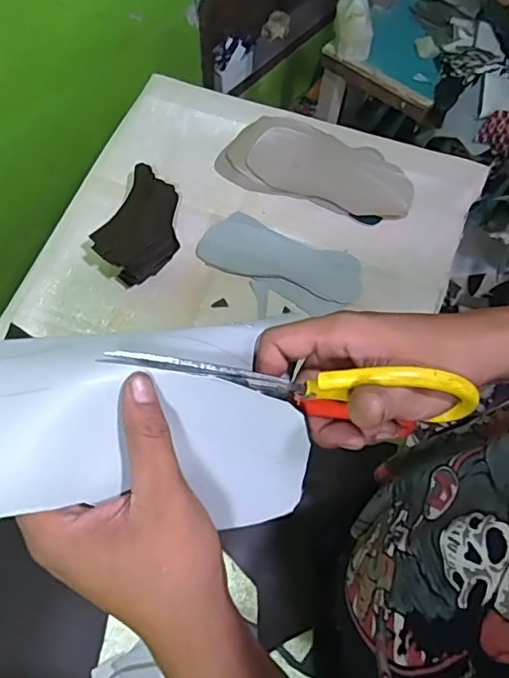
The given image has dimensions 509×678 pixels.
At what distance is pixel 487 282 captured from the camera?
1.63 m

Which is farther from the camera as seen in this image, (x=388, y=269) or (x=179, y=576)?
(x=388, y=269)

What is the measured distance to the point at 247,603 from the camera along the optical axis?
2.285 feet

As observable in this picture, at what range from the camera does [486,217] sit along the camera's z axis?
1.40 meters

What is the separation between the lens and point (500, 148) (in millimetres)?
1066

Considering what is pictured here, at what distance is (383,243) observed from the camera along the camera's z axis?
0.89 m

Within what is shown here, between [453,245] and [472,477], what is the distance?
0.60 metres

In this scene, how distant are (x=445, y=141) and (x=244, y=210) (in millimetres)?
490

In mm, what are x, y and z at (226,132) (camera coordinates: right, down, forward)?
(-51, -355, 936)

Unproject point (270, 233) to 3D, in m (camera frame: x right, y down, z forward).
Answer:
(0.022, -0.172, 0.880)

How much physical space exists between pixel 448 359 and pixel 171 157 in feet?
2.37

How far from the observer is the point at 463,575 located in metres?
0.33

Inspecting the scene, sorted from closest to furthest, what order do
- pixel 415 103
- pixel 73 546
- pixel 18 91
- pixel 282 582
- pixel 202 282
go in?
1. pixel 73 546
2. pixel 282 582
3. pixel 202 282
4. pixel 18 91
5. pixel 415 103

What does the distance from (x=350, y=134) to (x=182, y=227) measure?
0.32 meters

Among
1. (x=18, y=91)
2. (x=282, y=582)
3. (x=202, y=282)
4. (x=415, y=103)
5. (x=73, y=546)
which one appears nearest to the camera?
(x=73, y=546)

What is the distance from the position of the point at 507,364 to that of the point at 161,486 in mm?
211

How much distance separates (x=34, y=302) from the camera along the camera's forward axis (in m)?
0.82

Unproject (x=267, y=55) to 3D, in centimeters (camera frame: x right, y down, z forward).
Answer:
(3.2, -82.7, 158.2)

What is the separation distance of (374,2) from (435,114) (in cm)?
32.7

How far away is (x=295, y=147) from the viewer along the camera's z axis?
901 millimetres

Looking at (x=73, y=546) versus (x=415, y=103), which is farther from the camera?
(x=415, y=103)

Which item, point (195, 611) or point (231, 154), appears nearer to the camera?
point (195, 611)

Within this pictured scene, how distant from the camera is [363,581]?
41.7 centimetres
